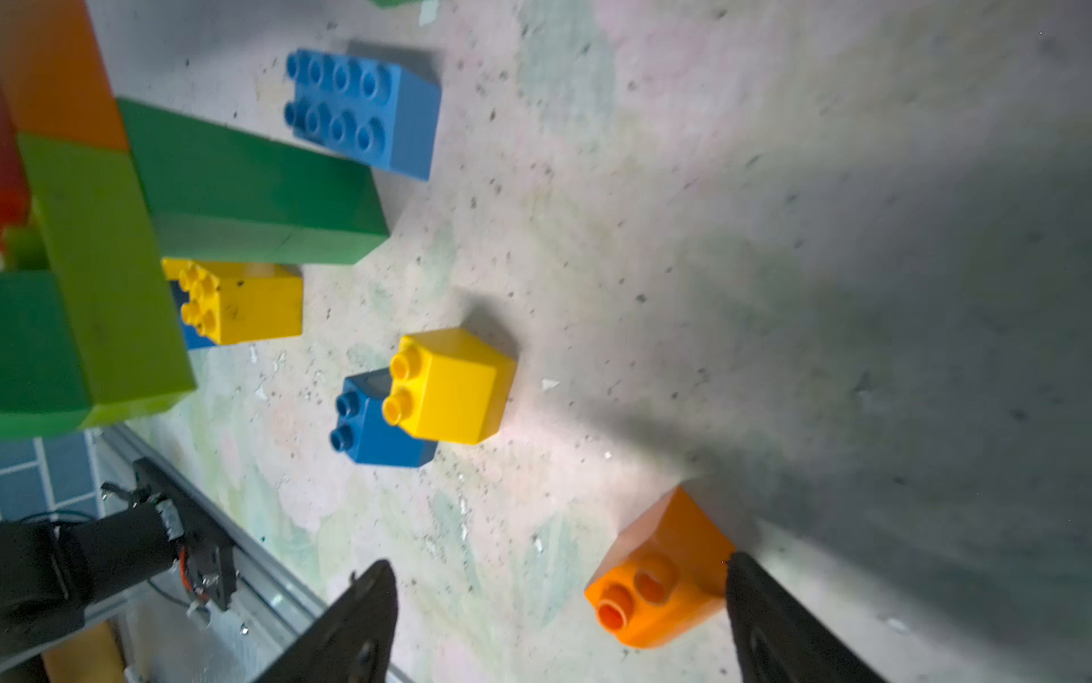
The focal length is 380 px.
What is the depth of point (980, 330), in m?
0.083
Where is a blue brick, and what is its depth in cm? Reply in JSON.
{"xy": [365, 107], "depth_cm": 14.1}
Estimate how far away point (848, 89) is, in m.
0.088
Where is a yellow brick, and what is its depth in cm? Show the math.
Position in the image: (453, 375)
Edges: (390, 369), (506, 402)
Apparent size = sqrt((506 - 390)^2 + (402 - 369)^2) = 121 px
Actual size ≈ 4.3 cm
Distance from the camera = focal length * actual size / apparent size = 380 * 4.3 / 121 = 13.5 cm
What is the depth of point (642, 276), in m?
0.118
